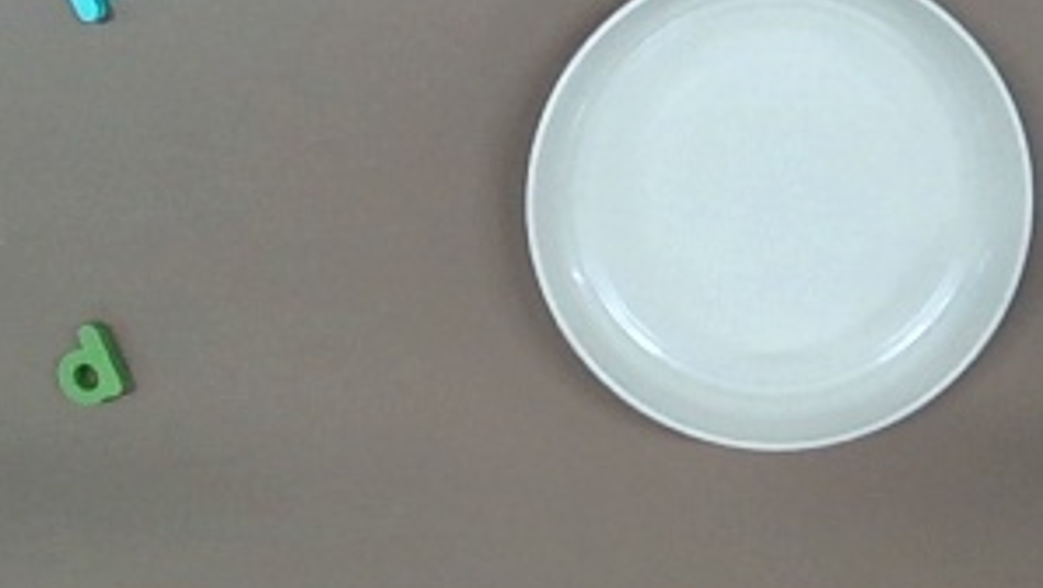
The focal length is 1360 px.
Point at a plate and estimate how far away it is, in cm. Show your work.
Location: (778, 180)
Endpoints: (530, 201), (1030, 201)
Apparent size = 1030 - 530 = 500 px
True size ≈ 19.7 cm
Distance = focal length * true size / apparent size = 1360 * 19.7 / 500 = 53.6 cm
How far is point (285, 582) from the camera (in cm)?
58.5
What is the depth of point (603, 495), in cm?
57.8
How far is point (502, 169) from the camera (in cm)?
55.3
